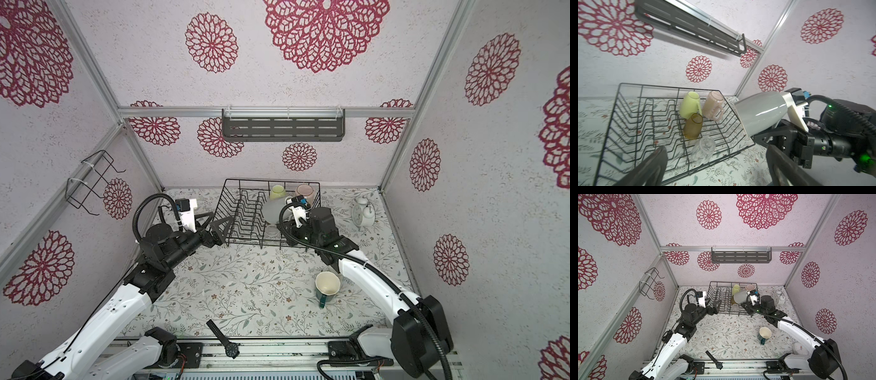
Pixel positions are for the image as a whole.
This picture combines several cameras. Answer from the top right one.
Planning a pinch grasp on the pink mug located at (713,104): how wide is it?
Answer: 10.1 centimetres.
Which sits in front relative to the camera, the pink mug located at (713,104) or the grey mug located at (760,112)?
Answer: The grey mug.
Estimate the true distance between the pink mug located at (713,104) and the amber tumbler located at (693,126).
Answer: 14.6 centimetres.
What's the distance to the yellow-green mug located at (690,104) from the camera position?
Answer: 45.6 centimetres.
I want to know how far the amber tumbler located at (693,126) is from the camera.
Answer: 40.1 centimetres.
